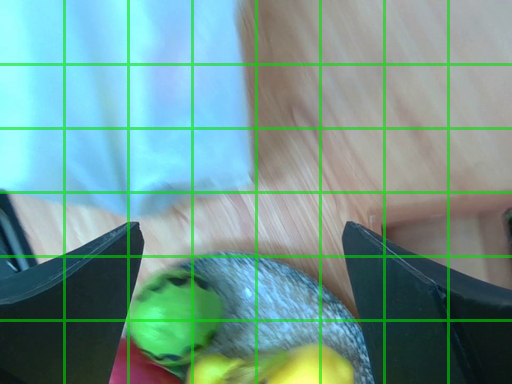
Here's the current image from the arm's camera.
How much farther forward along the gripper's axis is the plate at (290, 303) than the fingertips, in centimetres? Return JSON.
{"result_cm": 4.3}
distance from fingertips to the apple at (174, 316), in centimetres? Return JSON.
{"result_cm": 17.5}
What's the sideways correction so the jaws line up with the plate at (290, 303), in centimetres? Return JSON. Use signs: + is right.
{"right_cm": 4.6}
